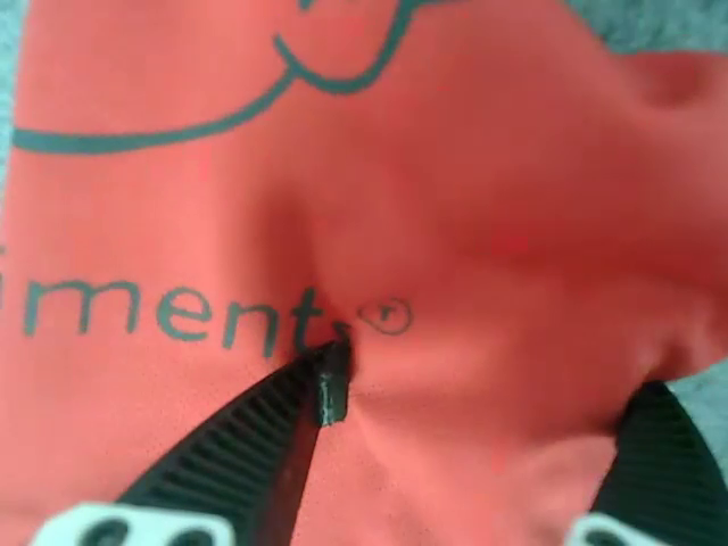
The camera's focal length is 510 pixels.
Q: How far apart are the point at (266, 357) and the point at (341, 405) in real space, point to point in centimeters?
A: Roughly 2.1 cm
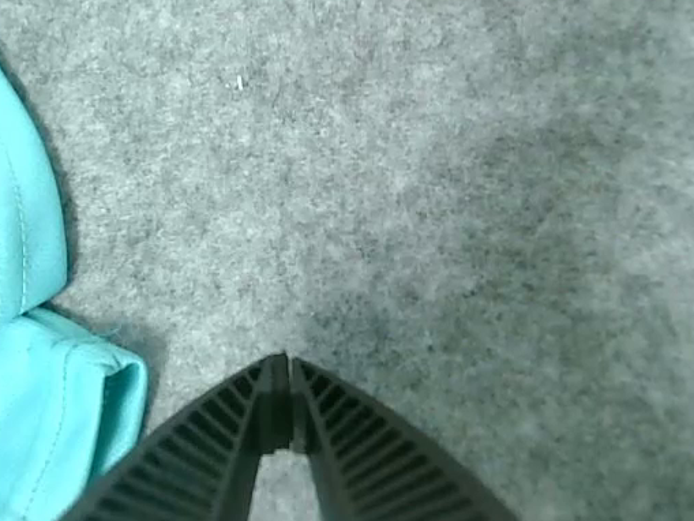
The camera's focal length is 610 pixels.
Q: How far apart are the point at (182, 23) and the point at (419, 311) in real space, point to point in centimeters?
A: Roughly 9.9 cm
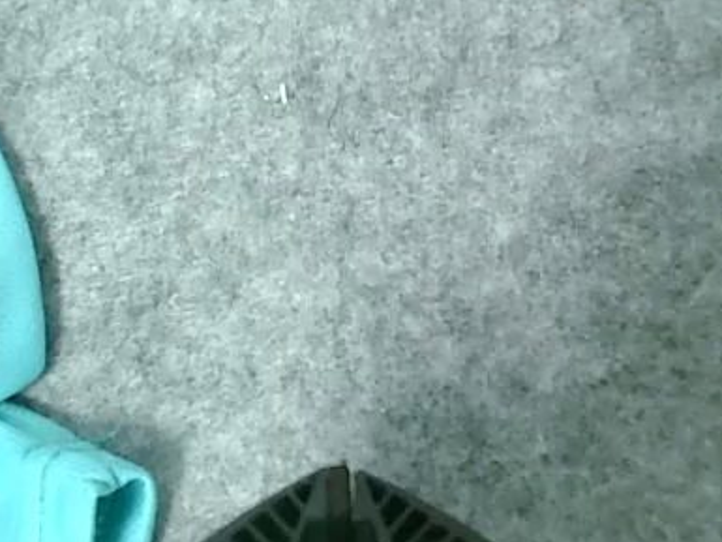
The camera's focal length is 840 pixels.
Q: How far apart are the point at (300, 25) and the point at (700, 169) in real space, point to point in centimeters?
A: Roughly 7.9 cm
